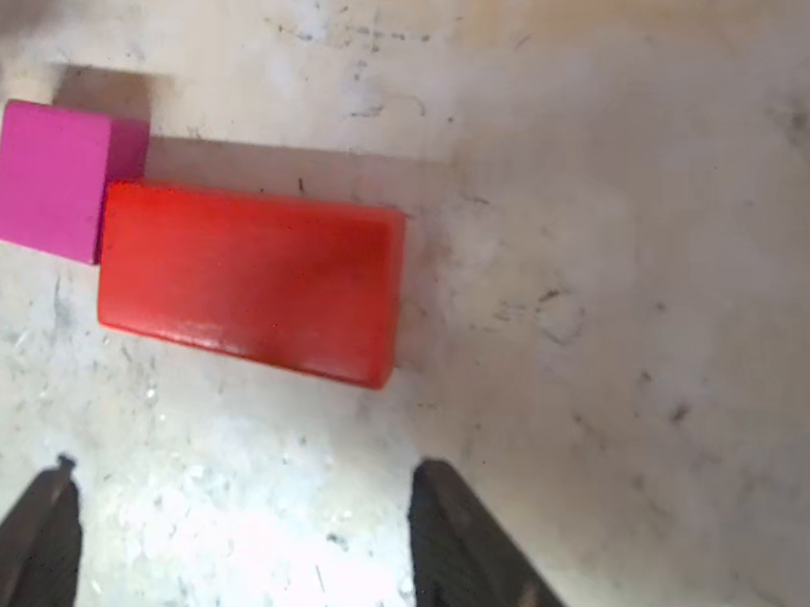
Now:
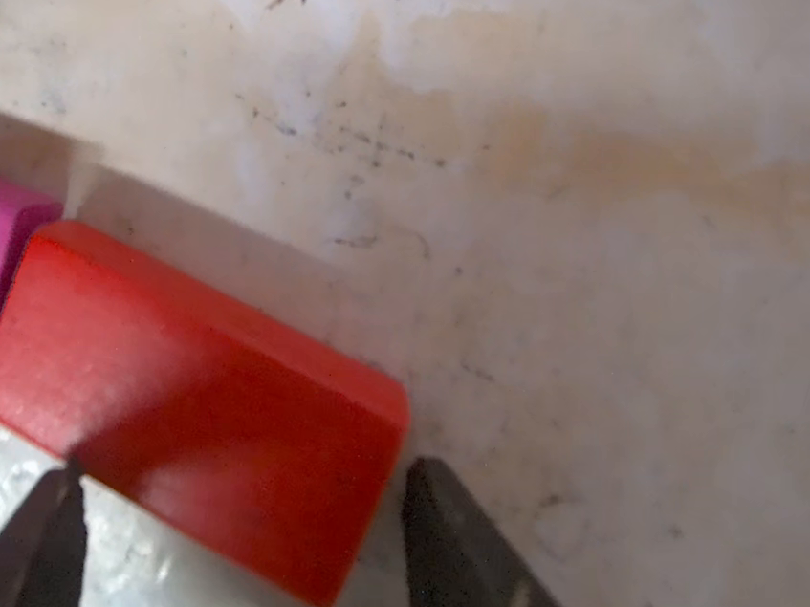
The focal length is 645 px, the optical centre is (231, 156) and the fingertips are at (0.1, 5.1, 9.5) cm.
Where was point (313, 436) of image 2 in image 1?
[342, 270]
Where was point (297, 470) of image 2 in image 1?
[334, 297]
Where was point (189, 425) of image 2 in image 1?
[246, 285]
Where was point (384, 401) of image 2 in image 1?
[389, 221]
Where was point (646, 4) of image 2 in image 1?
out of view
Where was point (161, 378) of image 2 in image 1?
[219, 257]
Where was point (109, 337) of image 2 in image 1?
[177, 237]
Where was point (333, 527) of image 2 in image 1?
[369, 330]
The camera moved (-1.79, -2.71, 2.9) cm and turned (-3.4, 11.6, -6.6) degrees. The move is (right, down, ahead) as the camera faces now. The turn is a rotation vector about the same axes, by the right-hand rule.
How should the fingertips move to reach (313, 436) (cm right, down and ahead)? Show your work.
In image 1: (342, 270)
Lens distortion: small
With the camera's turn undone = (342, 270) rotated by (3.4, -11.6, 6.6) degrees = (199, 234)
Shift in y = 234 − 436 = -202 px
Pixels from centre = 234 − 156 = 78 px
Depth = (focal length × move down − pixels from centre × move ahead) ÷ shift = (645 × (-2.71) − 78 × 2.9) ÷ (-202) = (-1747.95 − 226.2) ÷ (-202) = -1974.15 ÷ (-202) = 9.8 cm
Right of the camera ≈ 1.3 cm
Down from the camera ≈ 4.0 cm
Offset = (right, down, depth) − fingertips = (1.3, 4.0, 9.8) − (0.1, 5.1, 9.5) = (1.2, -1.1, 0.3) cm
Between the fingers? maybe
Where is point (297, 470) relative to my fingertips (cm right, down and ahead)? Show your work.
In image 1: (334, 297)
Lens distortion: small
With the camera's turn undone = (334, 297) rotated by (3.4, -11.6, 6.6) degrees = (188, 259)
Shift in y = 259 − 470 = -211 px
Pixels from centre = 259 − 156 = 103 px
Depth = (focal length × move down − pixels from centre × move ahead) ÷ shift = (645 × (-2.71) − 103 × 2.9) ÷ (-211) = (-1747.95 − 298.7) ÷ (-211) = -2046.65 ÷ (-211) = 9.7 cm
Right of the camera ≈ 1.0 cm
Down from the camera ≈ 4.4 cm
Offset = (right, down, depth) − fingertips = (1.0, 4.4, 9.7) − (0.1, 5.1, 9.5) = (0.9, -0.7, 0.2) cm
Between the fingers? yes
